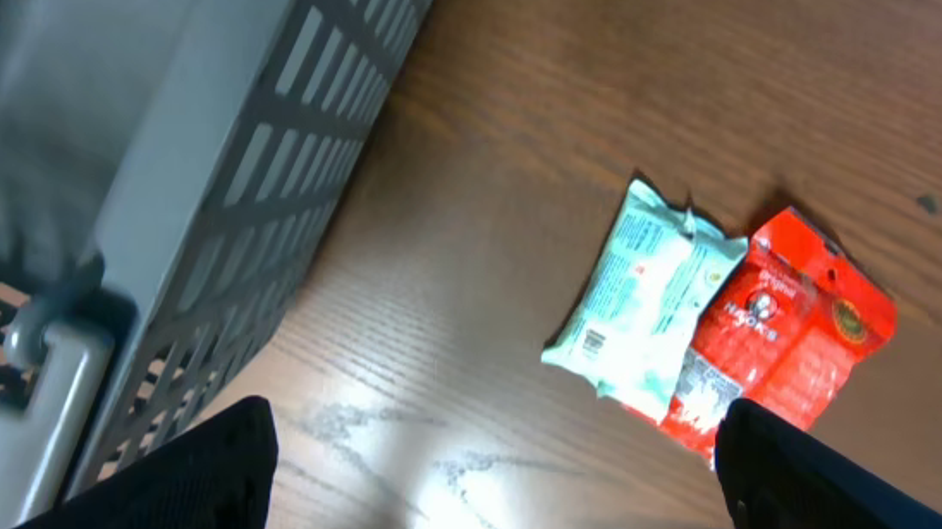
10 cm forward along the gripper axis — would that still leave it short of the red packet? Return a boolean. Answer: true
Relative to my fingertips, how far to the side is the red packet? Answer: right by 18.6 cm
